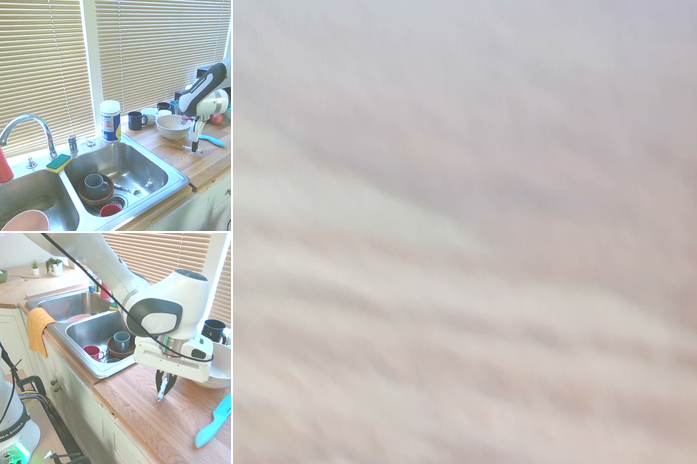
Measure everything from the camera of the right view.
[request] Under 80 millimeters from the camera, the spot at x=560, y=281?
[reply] No.
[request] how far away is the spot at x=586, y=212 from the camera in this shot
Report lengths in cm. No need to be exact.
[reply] 17
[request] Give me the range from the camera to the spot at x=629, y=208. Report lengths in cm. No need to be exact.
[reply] 17
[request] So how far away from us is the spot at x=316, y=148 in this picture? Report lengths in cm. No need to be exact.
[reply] 17
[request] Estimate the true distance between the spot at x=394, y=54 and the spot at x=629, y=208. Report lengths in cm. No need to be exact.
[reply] 3
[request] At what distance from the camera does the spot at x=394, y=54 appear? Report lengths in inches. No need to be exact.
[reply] 7
